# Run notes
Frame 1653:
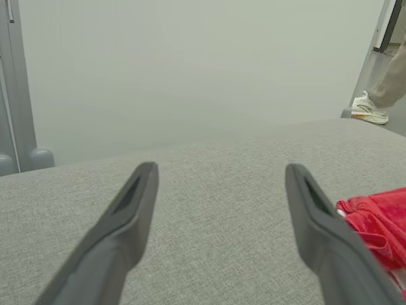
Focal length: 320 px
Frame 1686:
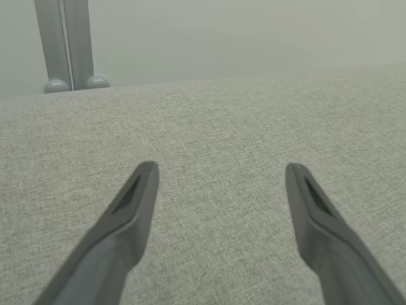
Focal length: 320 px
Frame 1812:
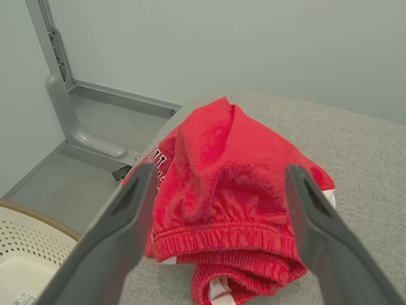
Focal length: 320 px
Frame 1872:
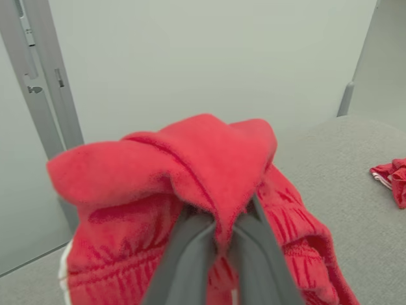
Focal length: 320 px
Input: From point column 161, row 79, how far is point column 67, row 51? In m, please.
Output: approx 0.203 meters
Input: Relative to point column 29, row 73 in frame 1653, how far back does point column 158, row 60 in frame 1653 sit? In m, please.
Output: Roughly 0.110 meters farther from the camera.
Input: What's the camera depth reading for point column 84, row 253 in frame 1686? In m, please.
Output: I'd estimate 0.070 meters.
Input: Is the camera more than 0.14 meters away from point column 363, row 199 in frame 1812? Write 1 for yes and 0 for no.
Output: 1
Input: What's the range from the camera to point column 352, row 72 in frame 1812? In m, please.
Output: Estimated at 0.682 meters.
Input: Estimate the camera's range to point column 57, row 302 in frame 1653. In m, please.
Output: About 0.060 meters from the camera.
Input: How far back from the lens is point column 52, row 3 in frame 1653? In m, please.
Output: It's 0.523 meters away.
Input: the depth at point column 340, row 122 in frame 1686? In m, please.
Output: 0.264 meters, roughly.
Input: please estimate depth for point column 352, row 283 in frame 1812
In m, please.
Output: It's about 0.064 meters away.
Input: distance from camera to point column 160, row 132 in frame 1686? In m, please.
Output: Depth: 0.221 meters.
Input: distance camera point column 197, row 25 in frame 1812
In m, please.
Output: The depth is 0.743 meters.
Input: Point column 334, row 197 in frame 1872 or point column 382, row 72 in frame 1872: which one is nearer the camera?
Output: It looks like point column 334, row 197 in frame 1872 is nearer.
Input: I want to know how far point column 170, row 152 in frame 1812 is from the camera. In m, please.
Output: Close to 0.249 meters.
